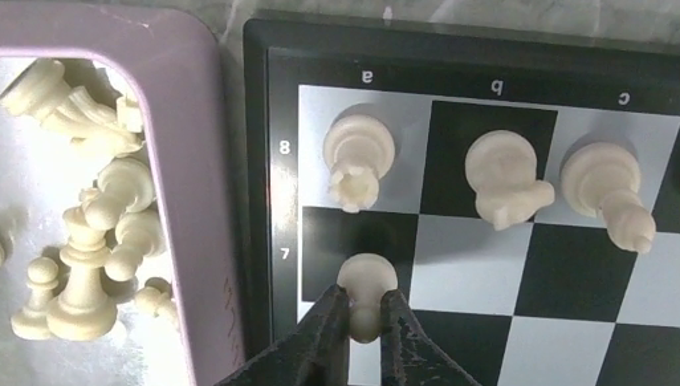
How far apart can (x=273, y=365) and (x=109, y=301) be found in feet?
0.364

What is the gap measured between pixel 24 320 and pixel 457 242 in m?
0.134

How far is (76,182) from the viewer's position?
6.91 inches

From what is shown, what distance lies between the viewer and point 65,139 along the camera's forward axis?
0.556 feet

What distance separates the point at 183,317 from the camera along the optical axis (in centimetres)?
13.2

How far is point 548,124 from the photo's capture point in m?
0.141

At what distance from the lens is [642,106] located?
137 millimetres

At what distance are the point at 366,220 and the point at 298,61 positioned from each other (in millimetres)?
46

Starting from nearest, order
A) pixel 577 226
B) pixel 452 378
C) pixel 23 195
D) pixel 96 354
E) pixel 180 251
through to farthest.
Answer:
pixel 452 378, pixel 180 251, pixel 577 226, pixel 23 195, pixel 96 354

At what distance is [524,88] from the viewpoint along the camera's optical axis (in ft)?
0.452

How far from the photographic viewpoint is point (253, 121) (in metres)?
0.149

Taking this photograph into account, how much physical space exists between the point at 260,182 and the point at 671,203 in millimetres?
111

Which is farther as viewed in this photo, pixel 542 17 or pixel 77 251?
pixel 77 251

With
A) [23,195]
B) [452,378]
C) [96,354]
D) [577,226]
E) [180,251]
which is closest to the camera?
[452,378]

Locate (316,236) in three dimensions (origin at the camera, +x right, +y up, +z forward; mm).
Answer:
(-6, -12, 160)

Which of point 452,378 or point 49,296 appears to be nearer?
point 452,378

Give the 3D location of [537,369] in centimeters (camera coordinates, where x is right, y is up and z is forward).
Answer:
(6.3, -5.6, 17.4)

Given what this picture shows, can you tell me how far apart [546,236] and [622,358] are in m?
0.053

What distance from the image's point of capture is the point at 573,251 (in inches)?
6.11

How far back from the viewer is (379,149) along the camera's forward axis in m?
0.139

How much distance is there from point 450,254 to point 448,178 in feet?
0.076

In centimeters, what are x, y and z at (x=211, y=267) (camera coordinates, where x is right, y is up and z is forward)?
(-3.3, -1.9, 15.0)

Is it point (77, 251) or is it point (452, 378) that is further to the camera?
point (77, 251)
